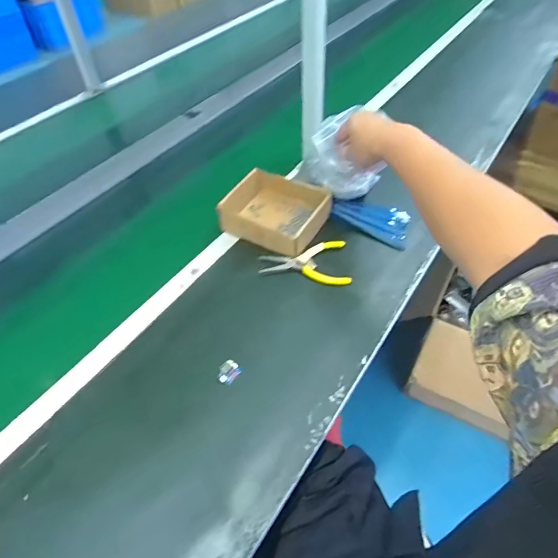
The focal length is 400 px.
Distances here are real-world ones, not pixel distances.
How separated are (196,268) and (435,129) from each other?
1075mm

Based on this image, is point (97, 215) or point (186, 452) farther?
point (97, 215)

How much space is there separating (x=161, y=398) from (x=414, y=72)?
53.41 inches

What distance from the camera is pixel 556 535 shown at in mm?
260

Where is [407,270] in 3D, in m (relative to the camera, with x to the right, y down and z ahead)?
(0.217, -0.014, 0.683)

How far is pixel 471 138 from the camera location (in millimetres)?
1239

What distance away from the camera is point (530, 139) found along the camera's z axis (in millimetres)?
1496

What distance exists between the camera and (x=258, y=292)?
2.105ft

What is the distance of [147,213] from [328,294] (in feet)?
1.42

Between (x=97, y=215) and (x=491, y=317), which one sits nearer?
(x=491, y=317)

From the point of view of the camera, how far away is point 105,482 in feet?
1.48

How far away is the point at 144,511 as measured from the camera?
0.44 meters

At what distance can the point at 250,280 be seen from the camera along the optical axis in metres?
0.66

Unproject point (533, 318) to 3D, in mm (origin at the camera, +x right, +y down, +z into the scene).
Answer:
(191, 30, 303)

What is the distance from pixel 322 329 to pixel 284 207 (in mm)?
277

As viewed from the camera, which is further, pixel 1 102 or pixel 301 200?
pixel 1 102

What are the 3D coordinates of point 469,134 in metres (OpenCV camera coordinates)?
(0.593, -0.448, 1.252)

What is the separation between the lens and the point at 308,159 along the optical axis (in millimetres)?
791

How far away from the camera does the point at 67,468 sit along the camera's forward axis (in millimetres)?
463

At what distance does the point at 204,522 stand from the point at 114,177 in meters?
0.91

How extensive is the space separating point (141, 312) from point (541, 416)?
562mm

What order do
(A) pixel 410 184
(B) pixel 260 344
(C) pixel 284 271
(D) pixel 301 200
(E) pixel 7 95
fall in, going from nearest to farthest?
(A) pixel 410 184
(B) pixel 260 344
(C) pixel 284 271
(D) pixel 301 200
(E) pixel 7 95

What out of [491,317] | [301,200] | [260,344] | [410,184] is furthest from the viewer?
[301,200]
